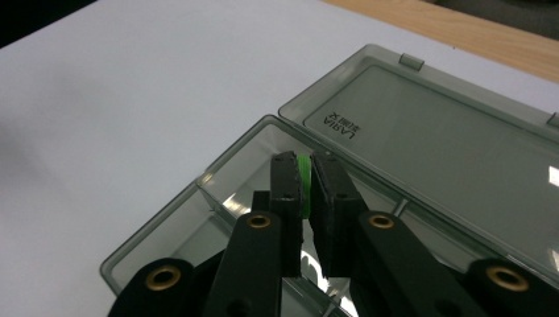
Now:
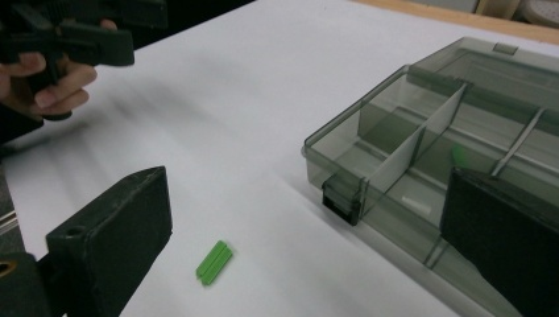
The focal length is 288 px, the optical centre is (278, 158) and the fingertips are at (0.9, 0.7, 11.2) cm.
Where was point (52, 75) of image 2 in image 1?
out of view
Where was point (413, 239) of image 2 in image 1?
out of view
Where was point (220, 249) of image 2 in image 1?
out of view
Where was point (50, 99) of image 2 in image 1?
out of view
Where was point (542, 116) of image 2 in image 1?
[406, 207]
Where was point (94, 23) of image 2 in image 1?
out of view
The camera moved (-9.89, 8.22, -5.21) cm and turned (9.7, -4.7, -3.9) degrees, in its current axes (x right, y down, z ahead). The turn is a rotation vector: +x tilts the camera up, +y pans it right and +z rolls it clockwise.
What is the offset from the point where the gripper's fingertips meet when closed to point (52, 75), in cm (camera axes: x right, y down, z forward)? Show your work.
Match in image 1: out of view, so can't triangulate
Estimated depth ≈ 23.5 cm
Right of the camera ≈ -18.8 cm
Down from the camera ≈ -6.8 cm
From the fingertips = (right, down, depth) − fingertips = (-18.8, -6.8, 23.5) − (0.9, 0.7, 11.2) = (-19.7, -7.5, 12.3) cm
If I closed now, would that point be between the fingertips? no
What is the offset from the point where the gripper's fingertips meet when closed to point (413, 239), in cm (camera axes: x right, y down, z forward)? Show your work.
Match in image 1: out of view, so can't triangulate
Estimated depth ≈ 15.6 cm
Right of the camera = (x − centre x) × depth / focal length = (413 − 278) × 15.6 / 288 = 7.3 cm
Down from the camera = (y − centre y) × depth / focal length = (239 − 158) × 15.6 / 288 = 4.4 cm
From the fingertips = (right, down, depth) − fingertips = (7.3, 4.4, 15.6) − (0.9, 0.7, 11.2) = (6.4, 3.7, 4.4) cm
If I closed now, would that point be between the fingertips? no
